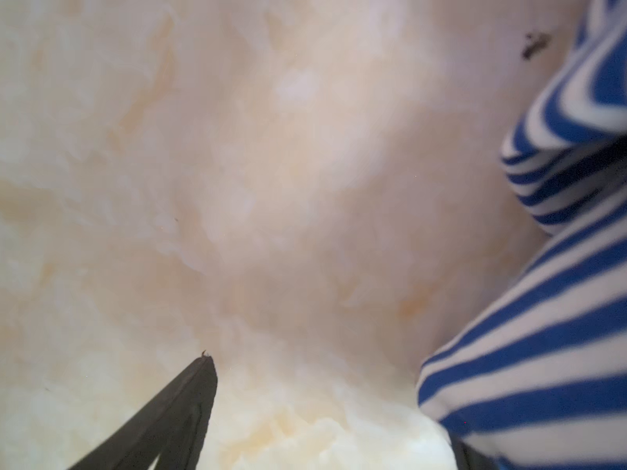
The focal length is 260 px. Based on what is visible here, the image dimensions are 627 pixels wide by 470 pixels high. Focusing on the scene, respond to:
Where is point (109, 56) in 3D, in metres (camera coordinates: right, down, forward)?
(-0.086, -0.070, 0.111)

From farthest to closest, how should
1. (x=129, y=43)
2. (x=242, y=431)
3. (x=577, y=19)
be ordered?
(x=242, y=431)
(x=129, y=43)
(x=577, y=19)

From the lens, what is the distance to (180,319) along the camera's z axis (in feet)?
0.414

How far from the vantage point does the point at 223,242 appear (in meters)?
0.113

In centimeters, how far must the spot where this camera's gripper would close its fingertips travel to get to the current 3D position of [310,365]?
1.8

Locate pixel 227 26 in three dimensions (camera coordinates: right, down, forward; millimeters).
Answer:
(-32, -73, 97)

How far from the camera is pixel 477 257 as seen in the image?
0.293ft

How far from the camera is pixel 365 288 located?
0.332 feet

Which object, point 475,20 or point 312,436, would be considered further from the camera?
point 312,436

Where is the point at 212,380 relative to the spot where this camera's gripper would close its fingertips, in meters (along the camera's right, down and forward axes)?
(-0.039, 0.001, 0.003)

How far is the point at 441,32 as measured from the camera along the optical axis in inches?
3.16

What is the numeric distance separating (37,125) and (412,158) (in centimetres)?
17.1

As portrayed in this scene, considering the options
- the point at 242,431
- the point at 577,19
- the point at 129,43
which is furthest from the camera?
the point at 242,431

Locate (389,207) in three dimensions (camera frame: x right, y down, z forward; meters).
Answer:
(0.028, -0.009, 0.094)

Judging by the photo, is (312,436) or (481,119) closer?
(481,119)

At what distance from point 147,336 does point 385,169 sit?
0.133 m

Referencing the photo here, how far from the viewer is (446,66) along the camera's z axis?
0.081 metres

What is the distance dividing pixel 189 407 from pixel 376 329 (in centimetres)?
6.7

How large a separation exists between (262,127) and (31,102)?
11.7cm

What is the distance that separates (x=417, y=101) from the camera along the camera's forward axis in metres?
0.085

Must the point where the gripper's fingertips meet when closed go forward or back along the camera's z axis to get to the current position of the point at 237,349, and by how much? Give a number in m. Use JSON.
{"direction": "forward", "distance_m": 0.026}

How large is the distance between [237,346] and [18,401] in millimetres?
158

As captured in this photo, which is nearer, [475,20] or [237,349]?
[475,20]

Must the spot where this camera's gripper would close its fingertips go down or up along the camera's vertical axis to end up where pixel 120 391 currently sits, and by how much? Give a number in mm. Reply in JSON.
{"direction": "down", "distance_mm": 29}

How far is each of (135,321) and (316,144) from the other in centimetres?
11.9

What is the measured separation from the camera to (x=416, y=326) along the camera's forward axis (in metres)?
0.099

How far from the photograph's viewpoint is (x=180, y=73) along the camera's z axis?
0.105 m
